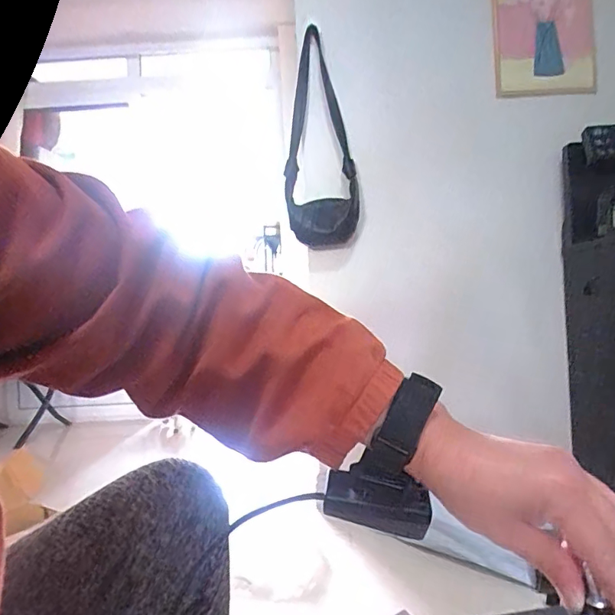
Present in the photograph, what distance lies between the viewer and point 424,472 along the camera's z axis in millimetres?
296

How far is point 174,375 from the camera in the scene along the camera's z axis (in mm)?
303

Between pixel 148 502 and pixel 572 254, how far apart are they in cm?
132.7

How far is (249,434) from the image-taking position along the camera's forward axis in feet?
1.044

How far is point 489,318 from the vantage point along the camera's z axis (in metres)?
1.750

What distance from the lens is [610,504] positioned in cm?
27.0

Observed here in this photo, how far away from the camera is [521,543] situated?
10.68 inches

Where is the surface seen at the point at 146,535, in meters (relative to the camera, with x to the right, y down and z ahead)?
(-0.136, 0.192, 0.406)

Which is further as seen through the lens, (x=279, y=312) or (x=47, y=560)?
(x=47, y=560)

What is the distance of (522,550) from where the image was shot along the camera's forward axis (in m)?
0.272

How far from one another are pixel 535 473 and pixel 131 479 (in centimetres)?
34.2

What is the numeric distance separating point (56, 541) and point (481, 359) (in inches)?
66.55

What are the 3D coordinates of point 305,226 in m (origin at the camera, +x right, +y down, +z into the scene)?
(-0.005, -0.224, 1.327)

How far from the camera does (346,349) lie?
0.307 metres

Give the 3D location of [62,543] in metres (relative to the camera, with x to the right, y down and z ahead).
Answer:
(-0.201, 0.194, 0.396)

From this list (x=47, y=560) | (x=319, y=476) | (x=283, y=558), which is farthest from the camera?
(x=319, y=476)

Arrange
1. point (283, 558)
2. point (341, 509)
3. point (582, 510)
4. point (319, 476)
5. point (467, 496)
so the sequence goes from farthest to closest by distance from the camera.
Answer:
point (319, 476) > point (283, 558) > point (341, 509) > point (467, 496) > point (582, 510)

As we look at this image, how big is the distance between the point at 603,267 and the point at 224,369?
1365mm

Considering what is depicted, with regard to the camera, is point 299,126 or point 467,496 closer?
point 467,496

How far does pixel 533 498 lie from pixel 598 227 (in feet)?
3.981

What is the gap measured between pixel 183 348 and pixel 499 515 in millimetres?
209

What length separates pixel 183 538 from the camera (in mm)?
419

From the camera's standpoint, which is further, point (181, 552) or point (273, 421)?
point (181, 552)
